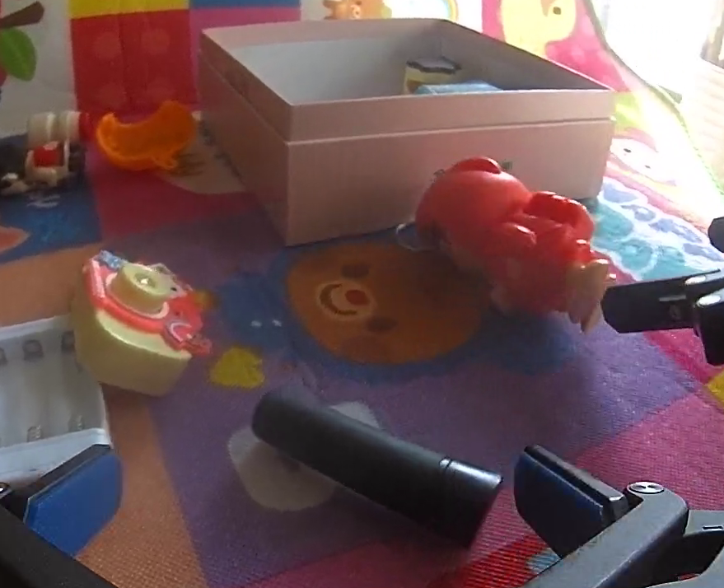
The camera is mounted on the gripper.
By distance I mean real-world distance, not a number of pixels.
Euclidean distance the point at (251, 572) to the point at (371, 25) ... 0.399 metres.
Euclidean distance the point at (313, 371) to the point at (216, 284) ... 0.067 metres.
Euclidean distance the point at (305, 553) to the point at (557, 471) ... 0.076 metres.
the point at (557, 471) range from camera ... 0.118 metres.
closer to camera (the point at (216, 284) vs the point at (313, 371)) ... The point at (313, 371).
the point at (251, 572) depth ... 0.150 metres.
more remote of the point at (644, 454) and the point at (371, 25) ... The point at (371, 25).
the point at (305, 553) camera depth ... 0.157 metres.
